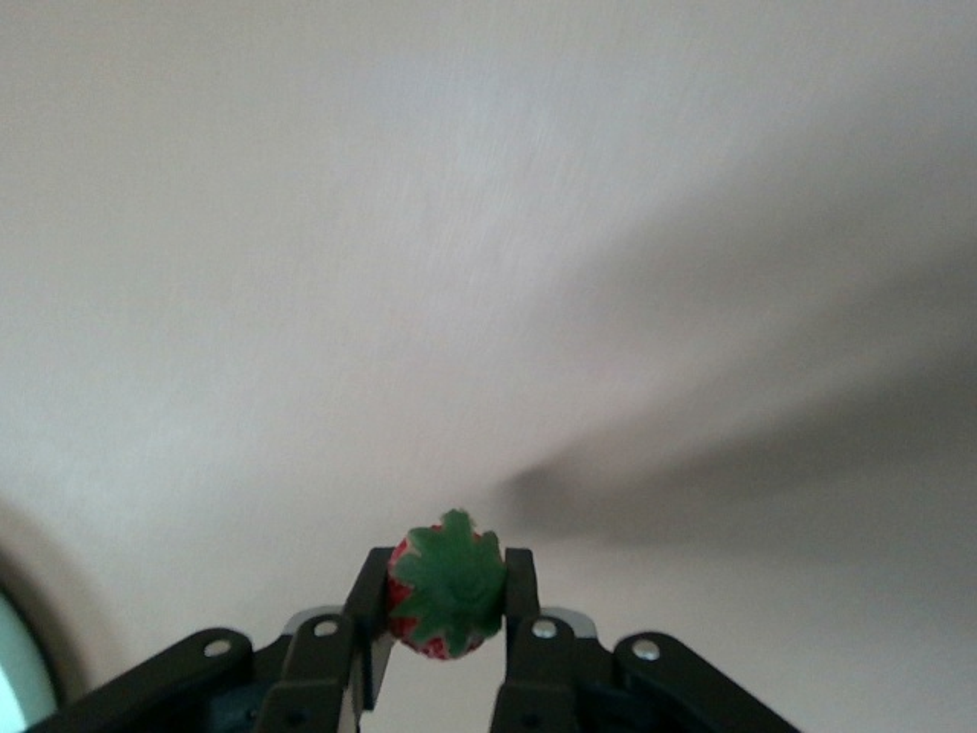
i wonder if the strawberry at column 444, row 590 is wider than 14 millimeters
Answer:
Yes.
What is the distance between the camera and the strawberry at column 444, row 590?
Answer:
It's about 13.7 centimeters away.
